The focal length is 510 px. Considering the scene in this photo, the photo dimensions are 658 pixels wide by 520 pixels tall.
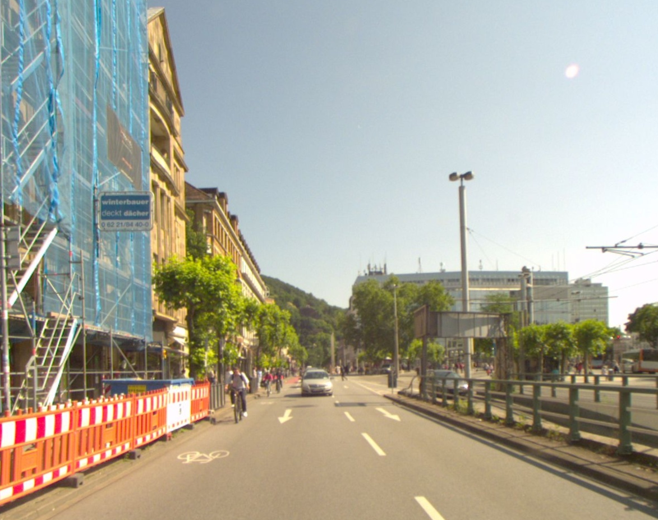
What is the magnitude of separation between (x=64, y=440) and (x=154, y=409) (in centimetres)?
351

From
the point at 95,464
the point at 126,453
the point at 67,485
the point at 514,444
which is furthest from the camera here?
the point at 514,444

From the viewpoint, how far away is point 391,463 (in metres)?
7.79

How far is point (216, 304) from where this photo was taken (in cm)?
2334

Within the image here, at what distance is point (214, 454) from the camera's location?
32.1ft

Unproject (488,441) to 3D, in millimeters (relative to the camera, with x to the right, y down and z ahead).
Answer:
(3279, 3725, 10142)

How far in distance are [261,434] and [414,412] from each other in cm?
632

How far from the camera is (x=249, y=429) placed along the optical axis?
45.0ft

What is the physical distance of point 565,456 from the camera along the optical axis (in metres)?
8.01

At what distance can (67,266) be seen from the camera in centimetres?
1264

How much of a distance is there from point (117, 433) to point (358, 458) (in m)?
4.00

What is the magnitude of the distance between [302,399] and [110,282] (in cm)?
1309

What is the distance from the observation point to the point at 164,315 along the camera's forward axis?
995 inches

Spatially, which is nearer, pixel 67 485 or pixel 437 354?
pixel 67 485

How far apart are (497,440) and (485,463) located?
2.80m

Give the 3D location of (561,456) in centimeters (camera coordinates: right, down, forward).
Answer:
(376, 318, 799)

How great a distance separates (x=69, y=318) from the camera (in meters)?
12.6

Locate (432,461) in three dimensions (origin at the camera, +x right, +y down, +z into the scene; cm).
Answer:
(169, 330, 802)

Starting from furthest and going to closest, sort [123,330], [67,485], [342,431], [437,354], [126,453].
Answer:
1. [437,354]
2. [123,330]
3. [342,431]
4. [126,453]
5. [67,485]

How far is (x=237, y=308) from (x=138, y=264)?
582 cm

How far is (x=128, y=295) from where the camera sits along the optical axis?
55.4 feet

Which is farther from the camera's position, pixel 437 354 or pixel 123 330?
pixel 437 354

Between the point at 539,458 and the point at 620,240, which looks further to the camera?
the point at 620,240
